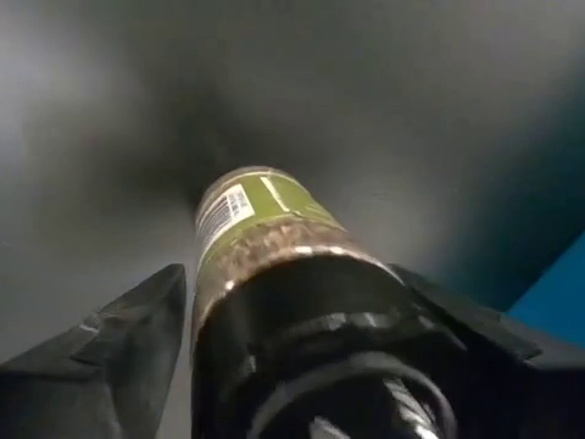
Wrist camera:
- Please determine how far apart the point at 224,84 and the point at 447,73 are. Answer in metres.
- 0.087 m or so.
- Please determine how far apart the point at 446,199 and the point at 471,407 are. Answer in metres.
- 0.115 m or so.
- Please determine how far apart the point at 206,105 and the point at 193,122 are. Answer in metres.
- 0.008 m or so.
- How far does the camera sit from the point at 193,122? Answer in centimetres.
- Depth: 14.4 cm.
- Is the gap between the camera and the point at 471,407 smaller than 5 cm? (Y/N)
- N
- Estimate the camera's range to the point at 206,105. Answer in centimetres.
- Depth: 14.4 cm.
